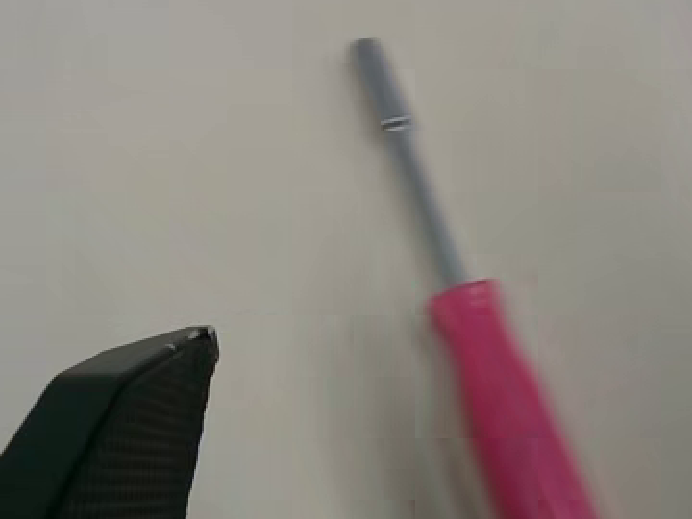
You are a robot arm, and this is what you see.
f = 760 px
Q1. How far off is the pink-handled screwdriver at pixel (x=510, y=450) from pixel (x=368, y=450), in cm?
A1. Somewhere around 3.9 centimetres.

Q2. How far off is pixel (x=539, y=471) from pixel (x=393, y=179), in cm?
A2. Somewhere around 9.5 centimetres.

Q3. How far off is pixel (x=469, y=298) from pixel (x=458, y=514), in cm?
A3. Somewhere around 5.1 centimetres.

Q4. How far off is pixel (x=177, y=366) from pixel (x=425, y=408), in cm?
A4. Somewhere around 10.9 centimetres.

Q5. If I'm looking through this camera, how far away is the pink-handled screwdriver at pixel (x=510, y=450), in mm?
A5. 160 millimetres, roughly.

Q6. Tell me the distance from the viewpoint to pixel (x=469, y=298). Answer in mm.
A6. Looks like 178 millimetres.

